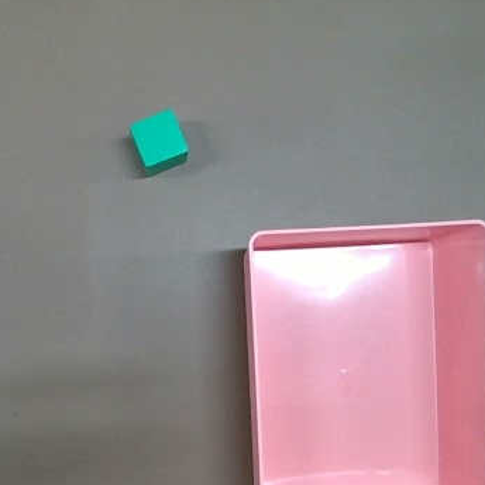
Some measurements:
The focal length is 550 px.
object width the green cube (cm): 5
